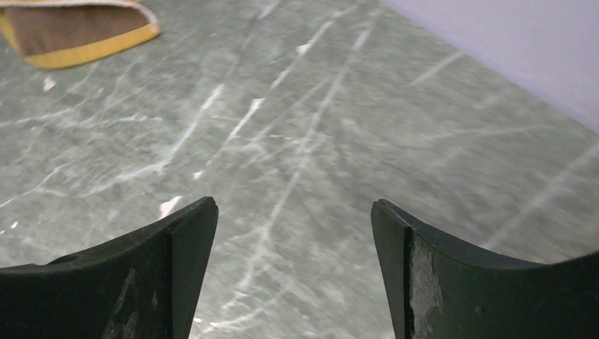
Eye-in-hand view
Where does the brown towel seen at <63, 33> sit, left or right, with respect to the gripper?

Left

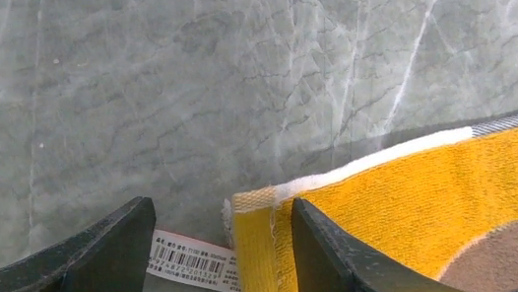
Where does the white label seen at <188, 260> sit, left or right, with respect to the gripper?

Left

